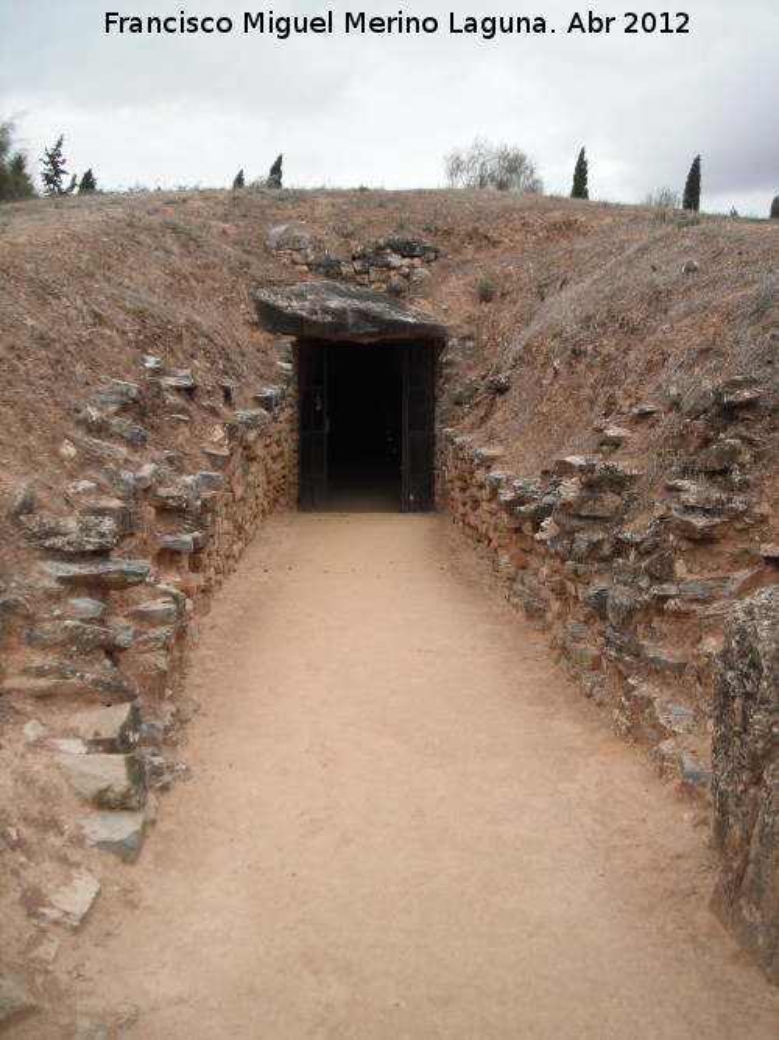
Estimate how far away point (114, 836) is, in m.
4.77
